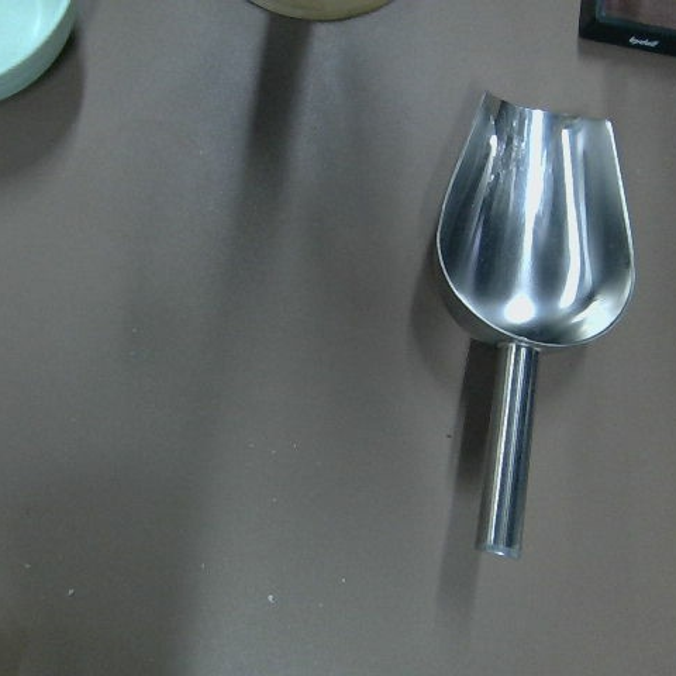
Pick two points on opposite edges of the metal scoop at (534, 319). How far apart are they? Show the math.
Physical size ≈ 7.4 cm
Opposite edges: (466, 329), (624, 307)
Apparent size = √((624 - 466)² + (329 - 307)²) = 160 px
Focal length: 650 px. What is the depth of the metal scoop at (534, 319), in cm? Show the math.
Distance = focal length · physical size / apparent size = 650 · 7.4 / 160 = 30.1 cm
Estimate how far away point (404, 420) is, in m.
0.337
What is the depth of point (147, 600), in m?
0.318
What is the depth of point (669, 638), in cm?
32.9
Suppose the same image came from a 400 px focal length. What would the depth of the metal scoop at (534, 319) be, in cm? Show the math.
Distance = focal length · physical size / apparent size = 400 · 7.4 / 160 = 18.5 cm
